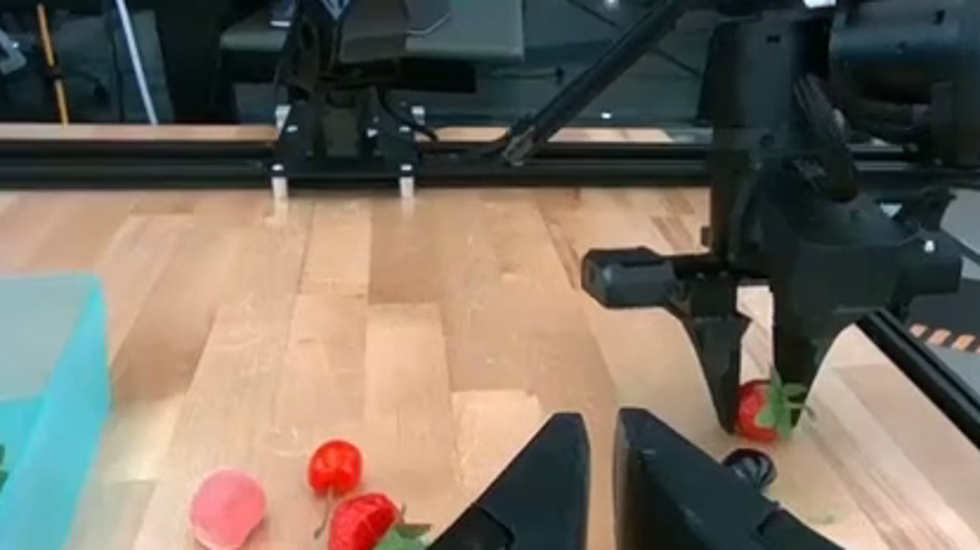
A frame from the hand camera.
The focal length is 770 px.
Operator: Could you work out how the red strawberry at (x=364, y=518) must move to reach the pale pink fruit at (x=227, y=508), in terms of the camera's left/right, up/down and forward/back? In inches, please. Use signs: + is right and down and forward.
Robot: -2.3, 0.0, 0.4
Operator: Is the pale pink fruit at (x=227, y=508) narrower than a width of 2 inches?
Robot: yes
